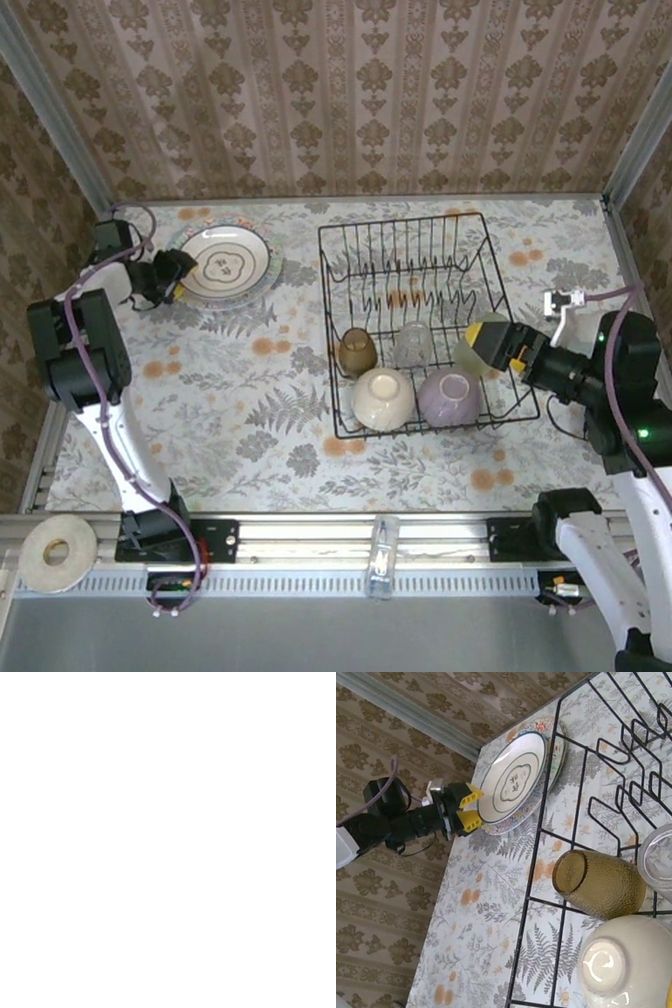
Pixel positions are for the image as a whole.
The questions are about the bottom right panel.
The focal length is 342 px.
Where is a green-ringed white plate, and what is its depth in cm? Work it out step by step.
Position in the image: (513, 783)
Edges: (484, 822), (540, 734)
Span in the image = √((540 − 484)² + (822 − 734)²) = 104 px
True span ≈ 20.3 cm
Depth = focal length × true span ÷ span in the image = 342 × 20.3 ÷ 104 = 66.8 cm
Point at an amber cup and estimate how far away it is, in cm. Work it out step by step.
Position in the image: (598, 881)
Edges: (552, 872), (644, 898)
Span in the image = √((644 − 552)² + (898 − 872)²) = 96 px
True span ≈ 9.8 cm
Depth = focal length × true span ÷ span in the image = 342 × 9.8 ÷ 96 = 34.9 cm
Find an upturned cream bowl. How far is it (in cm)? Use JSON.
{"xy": [639, 976], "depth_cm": 27.7}
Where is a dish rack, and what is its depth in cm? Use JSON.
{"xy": [535, 852], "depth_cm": 39.5}
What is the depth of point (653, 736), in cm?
46.0
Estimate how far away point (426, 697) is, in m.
0.869
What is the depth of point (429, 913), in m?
0.922
